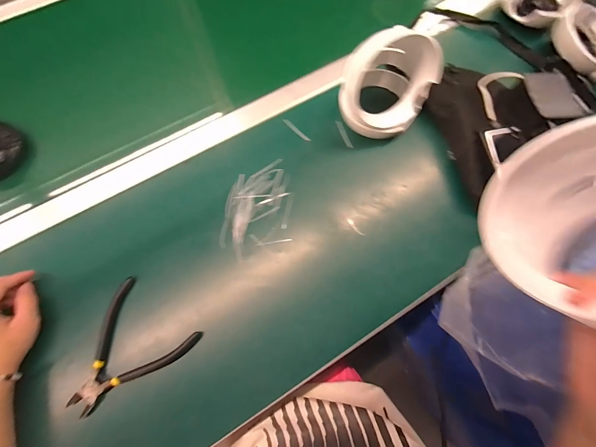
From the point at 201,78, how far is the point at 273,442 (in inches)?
37.15

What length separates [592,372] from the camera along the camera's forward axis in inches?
7.23

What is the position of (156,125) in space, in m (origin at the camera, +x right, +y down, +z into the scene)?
(-0.475, -0.329, 0.931)

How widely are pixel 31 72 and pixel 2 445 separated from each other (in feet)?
2.60

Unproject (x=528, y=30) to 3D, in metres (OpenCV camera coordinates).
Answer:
(0.420, -0.354, 0.506)

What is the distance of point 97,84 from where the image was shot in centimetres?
78.0

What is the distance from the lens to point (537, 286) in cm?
18.7

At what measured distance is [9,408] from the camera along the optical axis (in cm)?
30.3

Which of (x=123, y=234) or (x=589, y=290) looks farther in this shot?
(x=123, y=234)

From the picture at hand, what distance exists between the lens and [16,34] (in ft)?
1.91

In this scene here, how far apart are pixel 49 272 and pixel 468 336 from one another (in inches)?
21.12

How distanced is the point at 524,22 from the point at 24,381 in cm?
90.8

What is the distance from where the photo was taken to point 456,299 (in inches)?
13.77

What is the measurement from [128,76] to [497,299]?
98.3 cm

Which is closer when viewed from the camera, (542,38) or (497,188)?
(497,188)

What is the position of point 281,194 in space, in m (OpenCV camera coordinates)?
(-0.024, -0.042, 0.402)

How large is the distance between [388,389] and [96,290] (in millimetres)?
940

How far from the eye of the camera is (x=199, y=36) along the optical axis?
0.78m

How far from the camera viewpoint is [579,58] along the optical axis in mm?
448

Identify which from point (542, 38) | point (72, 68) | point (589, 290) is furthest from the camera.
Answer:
point (72, 68)

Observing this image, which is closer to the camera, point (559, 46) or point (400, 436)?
point (400, 436)

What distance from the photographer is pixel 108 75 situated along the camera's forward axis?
0.76 m

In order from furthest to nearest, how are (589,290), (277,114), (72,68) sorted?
(72,68)
(277,114)
(589,290)
